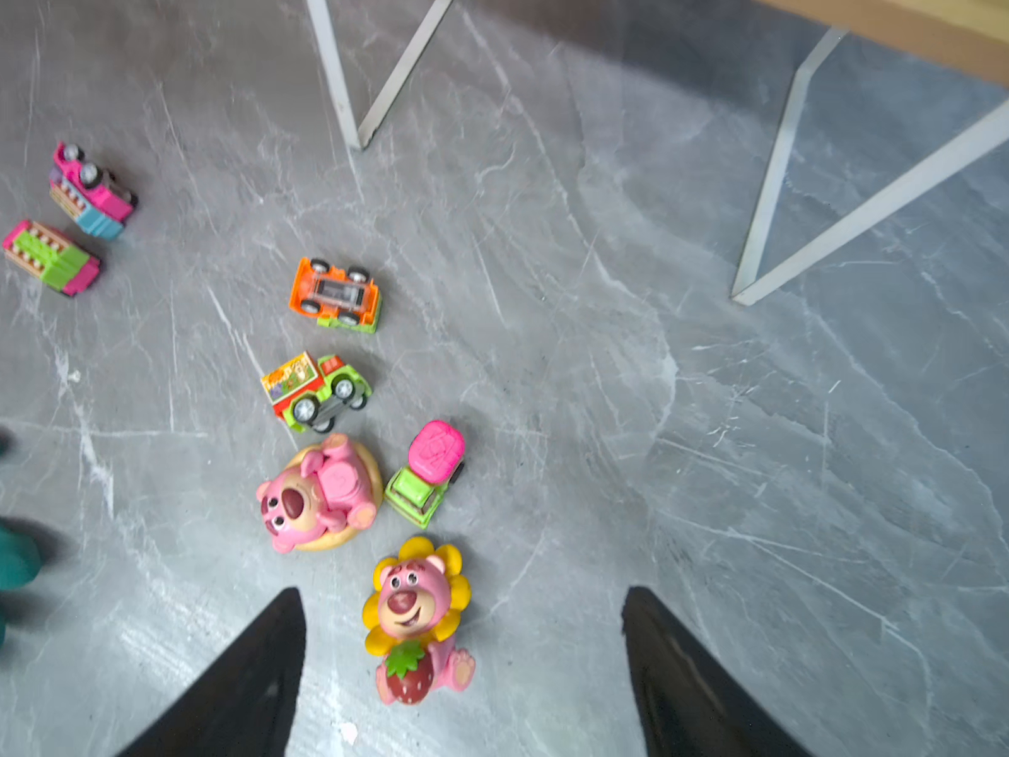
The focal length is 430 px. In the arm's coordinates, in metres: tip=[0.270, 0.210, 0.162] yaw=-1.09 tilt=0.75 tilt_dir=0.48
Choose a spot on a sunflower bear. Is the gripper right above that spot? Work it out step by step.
Sunflower bear: pixel (415, 610)
Going straight down, the gripper lands at: (457, 539)
Gap right in the image ≈ -0.020 m
Gap up in the image ≈ -0.027 m
Image right, in the arm's axes = (cos(yaw), sin(yaw)) = (cos(-1.09), sin(-1.09)) = (0.462, -0.887)
Image up, in the arm's axes = (-sin(yaw), cos(yaw)) = (0.887, 0.462)
Move = gap right * image right + gap up * image up = -0.020 * (0.462, -0.887) + (-0.027) * (0.887, 0.462) = (-0.033, 0.005) m
Goal = tip + move = (0.270, 0.210) + (-0.033, 0.005) = (0.237, 0.215) m
Length of the move = sqrt((-0.033)^2 + 0.005^2) = 0.033 m
Lined up (within 0.02 m)? 0.033 >= 0.02, so no
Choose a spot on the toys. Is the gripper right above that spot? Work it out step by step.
Toys: pixel (333, 295)
Going straight down, the gripper lands at: (457, 539)
Gap right in the image ≈ -0.073 m
Gap up in the image ≈ 0.127 m
Image right, in the arm's axes = (cos(yaw), sin(yaw)) = (cos(-1.09), sin(-1.09)) = (0.462, -0.887)
Image up, in the arm's axes = (-sin(yaw), cos(yaw)) = (0.887, 0.462)
Move = gap right * image right + gap up * image up = -0.073 * (0.462, -0.887) + 0.127 * (0.887, 0.462) = (0.079, 0.123) m
Goal = tip + move = (0.270, 0.210) + (0.079, 0.123) = (0.349, 0.333) m
Length of the move = sqrt(0.079^2 + 0.123^2) = 0.146 m
Lined up (within 0.02 m)? 0.146 >= 0.02, so no
